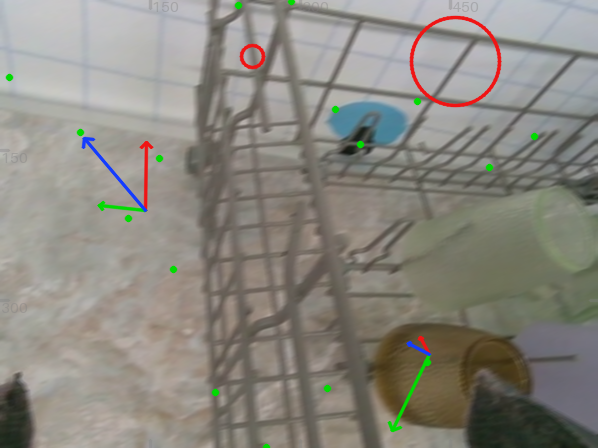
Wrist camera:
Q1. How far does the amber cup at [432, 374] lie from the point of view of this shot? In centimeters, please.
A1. 28 cm

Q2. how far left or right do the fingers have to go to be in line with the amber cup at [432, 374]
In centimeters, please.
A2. right by 11 cm

